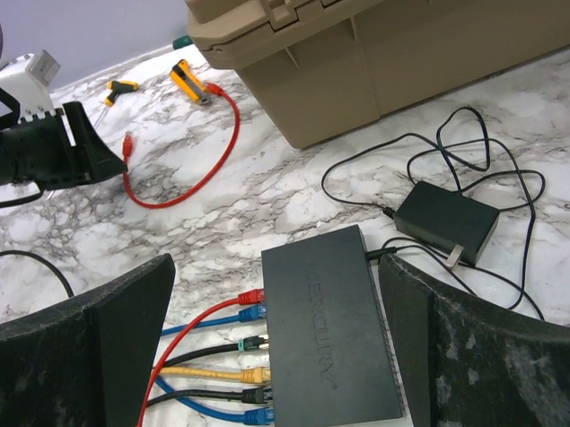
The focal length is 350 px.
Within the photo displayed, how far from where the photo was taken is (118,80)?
0.705 metres

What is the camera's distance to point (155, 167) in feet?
1.726

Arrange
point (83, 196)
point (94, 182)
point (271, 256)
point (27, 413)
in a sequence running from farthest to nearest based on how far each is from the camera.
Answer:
point (83, 196) > point (94, 182) > point (271, 256) > point (27, 413)

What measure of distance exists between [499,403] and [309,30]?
26.7cm

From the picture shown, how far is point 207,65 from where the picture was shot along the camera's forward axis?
23.42 inches

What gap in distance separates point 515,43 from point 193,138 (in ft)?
1.328

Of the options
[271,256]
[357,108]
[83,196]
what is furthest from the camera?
[83,196]

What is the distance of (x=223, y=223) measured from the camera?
42.4 centimetres

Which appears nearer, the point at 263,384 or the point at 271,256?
the point at 263,384

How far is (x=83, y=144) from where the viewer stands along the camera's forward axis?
433mm

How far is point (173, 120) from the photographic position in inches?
22.14

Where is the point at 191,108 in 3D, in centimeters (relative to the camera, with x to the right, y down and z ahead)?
(-14.7, -16.5, 55.7)

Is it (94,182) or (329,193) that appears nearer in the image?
(329,193)

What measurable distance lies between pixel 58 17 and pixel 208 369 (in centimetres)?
71.3

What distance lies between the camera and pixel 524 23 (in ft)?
1.008

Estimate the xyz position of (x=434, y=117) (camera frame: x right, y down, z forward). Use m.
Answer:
(0.160, -0.102, 0.372)

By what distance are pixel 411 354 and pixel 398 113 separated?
13.25 inches

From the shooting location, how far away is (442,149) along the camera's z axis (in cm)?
30.7

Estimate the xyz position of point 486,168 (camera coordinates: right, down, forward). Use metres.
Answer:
(0.180, -0.040, 0.309)

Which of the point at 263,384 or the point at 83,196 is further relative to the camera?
the point at 83,196

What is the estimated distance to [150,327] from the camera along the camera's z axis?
123mm

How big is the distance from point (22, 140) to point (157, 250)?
0.622ft

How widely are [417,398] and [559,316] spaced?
8.76 inches
